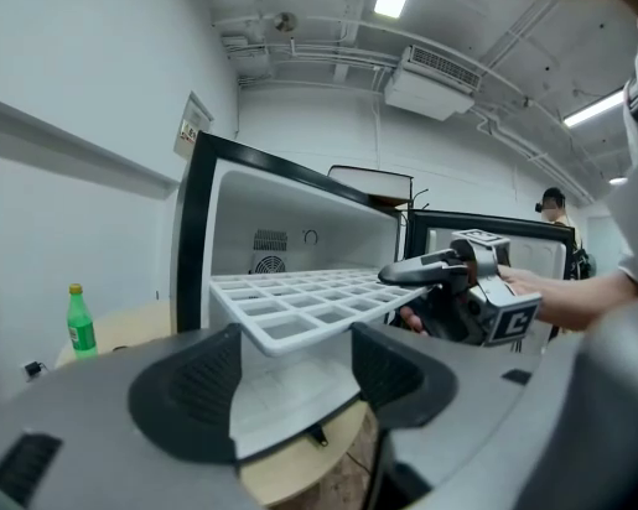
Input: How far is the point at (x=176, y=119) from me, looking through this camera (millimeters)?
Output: 872 mm
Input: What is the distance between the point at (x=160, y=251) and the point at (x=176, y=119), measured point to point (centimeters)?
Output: 100.9 cm
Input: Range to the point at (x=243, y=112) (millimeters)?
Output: 1725 mm
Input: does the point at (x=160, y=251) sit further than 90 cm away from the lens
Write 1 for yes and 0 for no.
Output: 1
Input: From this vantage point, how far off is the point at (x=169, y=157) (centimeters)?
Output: 92.0 cm
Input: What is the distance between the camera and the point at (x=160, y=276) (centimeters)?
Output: 118.8 cm
